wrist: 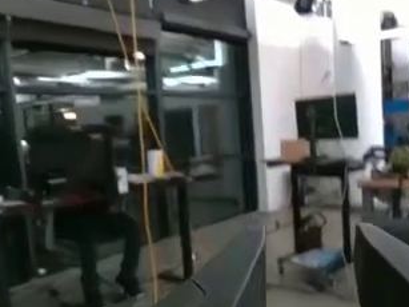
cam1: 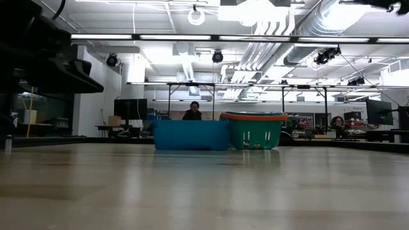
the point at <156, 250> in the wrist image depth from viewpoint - 4.5 m
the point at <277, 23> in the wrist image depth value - 5.4 m
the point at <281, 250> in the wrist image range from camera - 4.3 m
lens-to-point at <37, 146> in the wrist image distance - 2.6 m
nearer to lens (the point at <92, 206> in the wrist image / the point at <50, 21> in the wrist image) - the point at <92, 206> in the wrist image
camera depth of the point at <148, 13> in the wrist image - 4.5 m
